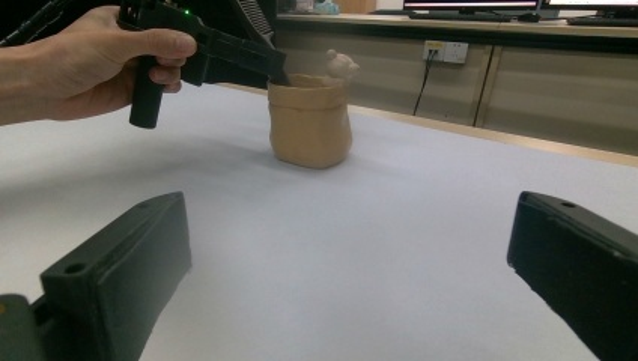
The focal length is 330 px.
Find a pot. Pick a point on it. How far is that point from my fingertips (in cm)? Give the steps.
Where the fingertips would meet: pixel (344, 199), depth ≈ 11.2 cm
Pot: pixel (310, 125), depth ≈ 30.0 cm
Ahead = object depth - fingertip depth = 30.0 - 11.2 = 18.8 cm
Right of the fingertips ≈ -1.6 cm
Down from the fingertips ≈ -5.6 cm
Straight-line distance = sqrt(ahead^2 + right^2 + down^2) = sqrt(18.8^2 + (-1.6)^2 + (-5.6)^2) = 19.7 cm
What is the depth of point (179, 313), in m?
0.175
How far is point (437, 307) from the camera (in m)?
0.178
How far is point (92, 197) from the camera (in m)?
0.277
